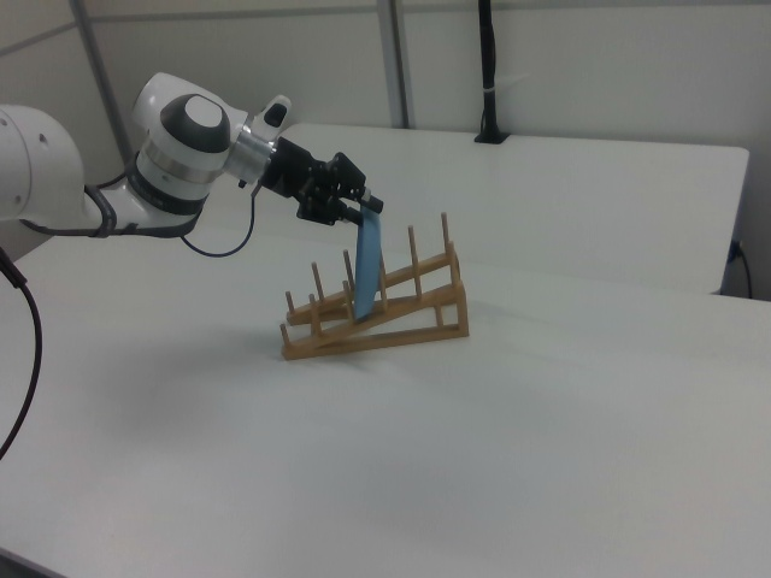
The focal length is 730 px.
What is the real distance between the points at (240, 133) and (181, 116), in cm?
10.8
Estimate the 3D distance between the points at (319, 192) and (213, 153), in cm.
18.9
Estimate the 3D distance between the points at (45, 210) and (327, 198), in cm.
42.4
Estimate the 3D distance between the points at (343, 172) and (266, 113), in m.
0.130
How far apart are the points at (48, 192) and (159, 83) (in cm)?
29.5
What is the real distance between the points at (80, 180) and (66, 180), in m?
0.020
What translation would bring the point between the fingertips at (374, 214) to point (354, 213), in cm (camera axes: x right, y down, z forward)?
-2.9, -0.3, 0.8
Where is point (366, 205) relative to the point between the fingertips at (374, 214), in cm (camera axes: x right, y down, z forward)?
-1.0, -1.1, -3.1
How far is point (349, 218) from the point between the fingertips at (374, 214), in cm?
3.6
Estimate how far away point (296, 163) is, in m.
1.014
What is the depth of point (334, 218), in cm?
110.3
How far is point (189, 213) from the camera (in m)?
0.951
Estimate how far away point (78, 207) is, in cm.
78.0
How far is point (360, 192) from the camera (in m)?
1.049
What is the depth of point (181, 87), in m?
0.960
